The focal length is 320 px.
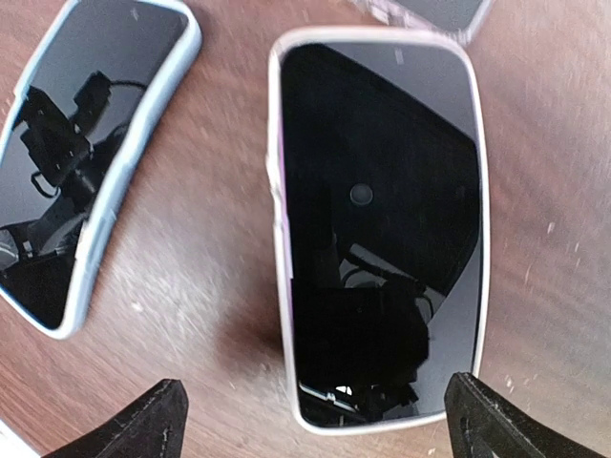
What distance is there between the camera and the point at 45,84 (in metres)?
0.099

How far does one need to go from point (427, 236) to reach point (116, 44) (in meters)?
0.144

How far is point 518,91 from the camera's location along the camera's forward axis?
0.114 metres

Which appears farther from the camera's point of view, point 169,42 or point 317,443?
point 317,443

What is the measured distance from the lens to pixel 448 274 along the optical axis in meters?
0.117

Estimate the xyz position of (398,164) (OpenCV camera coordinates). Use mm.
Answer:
(32, -23, 114)

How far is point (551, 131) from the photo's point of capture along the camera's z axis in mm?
115

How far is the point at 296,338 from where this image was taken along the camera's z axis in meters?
0.117

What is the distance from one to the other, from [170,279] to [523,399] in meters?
0.175

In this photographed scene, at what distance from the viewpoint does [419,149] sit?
114 millimetres

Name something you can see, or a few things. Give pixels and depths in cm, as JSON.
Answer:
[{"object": "pale case", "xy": [284, 258], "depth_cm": 11.6}]

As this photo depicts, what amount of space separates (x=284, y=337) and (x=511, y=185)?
11.0cm

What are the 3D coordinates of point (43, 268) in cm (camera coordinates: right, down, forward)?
(-11.4, 1.8, 10.5)

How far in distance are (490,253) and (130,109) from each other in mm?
150

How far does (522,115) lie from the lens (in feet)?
0.376

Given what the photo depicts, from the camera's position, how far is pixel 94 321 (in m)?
0.116
